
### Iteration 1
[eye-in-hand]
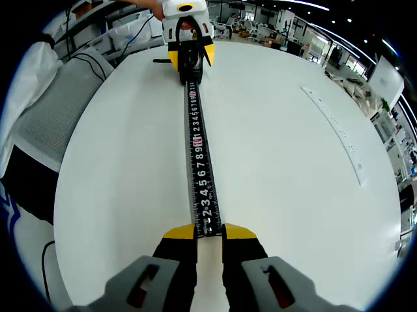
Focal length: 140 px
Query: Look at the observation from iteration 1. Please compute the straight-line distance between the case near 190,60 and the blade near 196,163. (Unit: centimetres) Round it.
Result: Approx. 19 centimetres
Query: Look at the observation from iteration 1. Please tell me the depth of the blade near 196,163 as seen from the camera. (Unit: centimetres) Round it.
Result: Approx. 15 centimetres

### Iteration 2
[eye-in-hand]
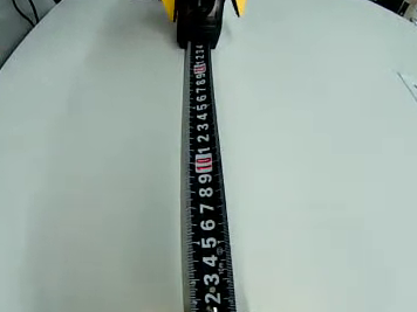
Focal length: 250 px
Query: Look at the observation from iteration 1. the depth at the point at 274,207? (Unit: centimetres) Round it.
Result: Approx. 14 centimetres
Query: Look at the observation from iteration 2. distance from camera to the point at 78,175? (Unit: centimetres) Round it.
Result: Approx. 16 centimetres
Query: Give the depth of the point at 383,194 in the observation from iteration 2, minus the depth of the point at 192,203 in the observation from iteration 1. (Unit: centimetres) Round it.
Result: 3 centimetres
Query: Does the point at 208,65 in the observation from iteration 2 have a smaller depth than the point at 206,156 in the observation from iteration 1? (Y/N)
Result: N
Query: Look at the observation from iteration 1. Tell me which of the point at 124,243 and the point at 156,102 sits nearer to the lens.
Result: The point at 124,243
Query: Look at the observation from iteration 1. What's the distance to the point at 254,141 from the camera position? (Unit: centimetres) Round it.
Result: Approx. 18 centimetres
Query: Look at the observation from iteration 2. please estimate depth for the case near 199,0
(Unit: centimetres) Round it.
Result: Approx. 20 centimetres
